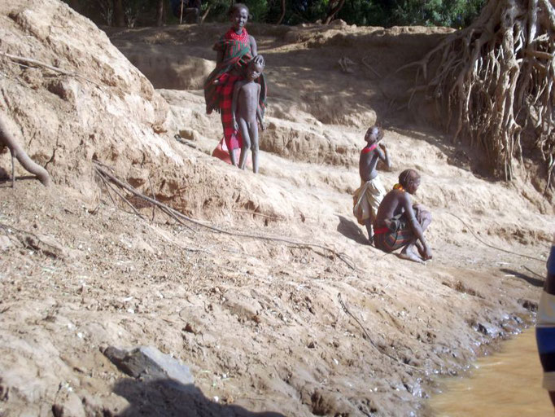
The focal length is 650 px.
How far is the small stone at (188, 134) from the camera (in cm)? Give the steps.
Edge pixels: (178, 132), (199, 136)
Real span: about 27.4 cm
Span in the image = sqrt((199 - 178)^2 + (136 - 132)^2) = 21 px
Distance = focal length * real span / span in the image = 650 * 27.4 / 21 = 848.1 cm
